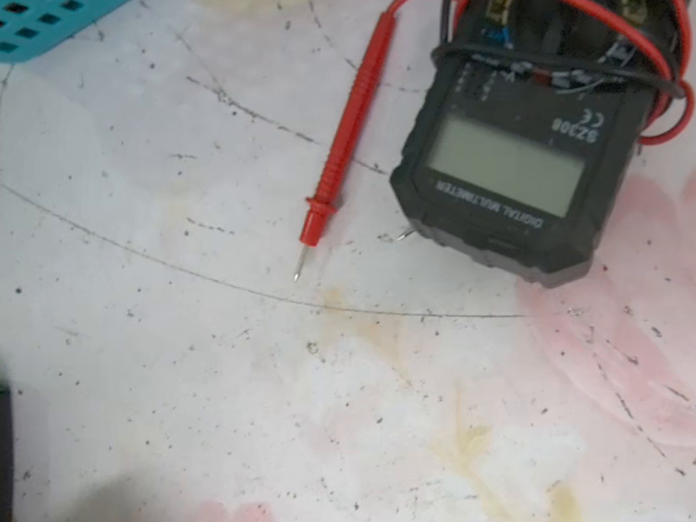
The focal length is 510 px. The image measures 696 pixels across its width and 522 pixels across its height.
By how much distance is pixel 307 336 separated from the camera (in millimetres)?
219

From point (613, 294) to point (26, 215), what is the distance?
0.253m

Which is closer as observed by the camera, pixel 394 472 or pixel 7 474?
pixel 394 472

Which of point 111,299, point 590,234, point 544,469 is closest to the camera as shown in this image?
point 590,234

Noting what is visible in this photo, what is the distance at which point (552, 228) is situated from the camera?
0.449ft

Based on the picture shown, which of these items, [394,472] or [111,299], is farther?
[111,299]

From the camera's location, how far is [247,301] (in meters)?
0.229

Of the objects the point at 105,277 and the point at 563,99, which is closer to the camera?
the point at 563,99

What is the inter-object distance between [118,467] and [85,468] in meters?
0.016

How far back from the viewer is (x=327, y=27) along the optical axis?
8.65 inches

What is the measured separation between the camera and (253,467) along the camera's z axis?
226mm

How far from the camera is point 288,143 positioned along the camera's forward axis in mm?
225

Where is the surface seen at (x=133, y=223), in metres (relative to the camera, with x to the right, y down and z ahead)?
(-0.086, -0.014, 0.250)

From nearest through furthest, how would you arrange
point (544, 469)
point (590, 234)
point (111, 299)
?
point (590, 234) < point (544, 469) < point (111, 299)

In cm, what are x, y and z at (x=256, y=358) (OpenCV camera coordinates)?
(-3.5, 3.8, 22.7)

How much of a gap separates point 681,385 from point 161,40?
0.247 m

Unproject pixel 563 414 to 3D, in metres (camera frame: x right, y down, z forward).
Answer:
(0.081, 0.054, 0.179)

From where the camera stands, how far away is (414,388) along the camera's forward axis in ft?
0.660

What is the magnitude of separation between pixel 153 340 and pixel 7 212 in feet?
0.285

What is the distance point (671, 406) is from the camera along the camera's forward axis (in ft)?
0.536

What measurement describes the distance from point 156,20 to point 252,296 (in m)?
0.116

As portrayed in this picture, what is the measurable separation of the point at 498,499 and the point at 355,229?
0.114m

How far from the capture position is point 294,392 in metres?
0.220
